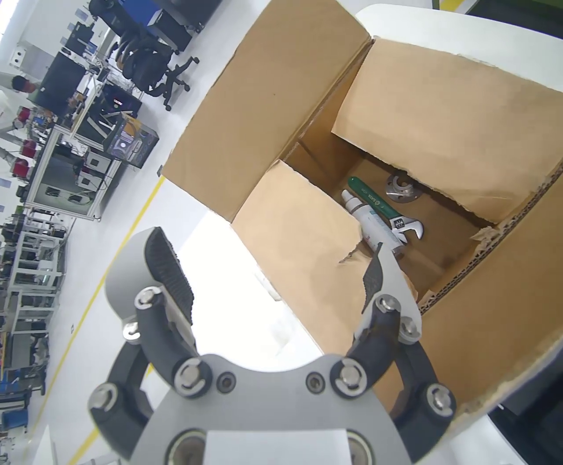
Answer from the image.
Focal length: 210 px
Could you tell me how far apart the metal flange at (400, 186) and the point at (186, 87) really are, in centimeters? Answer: 285.5 centimeters
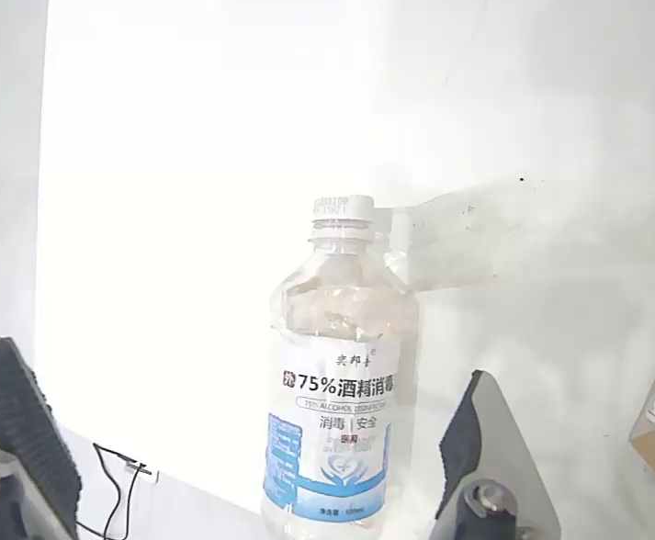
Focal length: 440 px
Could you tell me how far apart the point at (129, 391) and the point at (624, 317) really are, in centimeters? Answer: 30.0 centimeters
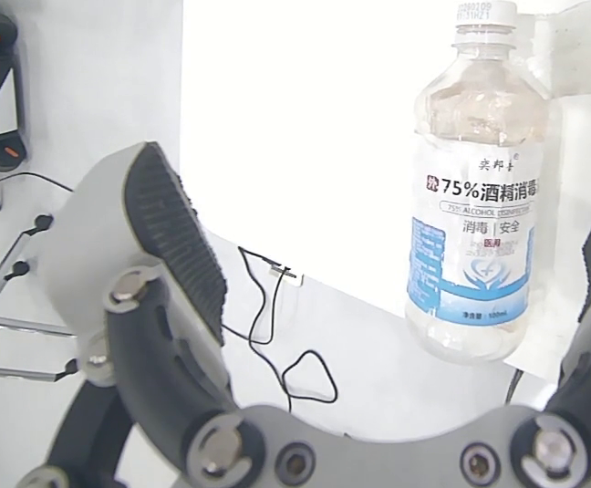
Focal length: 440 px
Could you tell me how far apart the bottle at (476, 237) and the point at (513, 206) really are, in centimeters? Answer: 2.3 centimeters
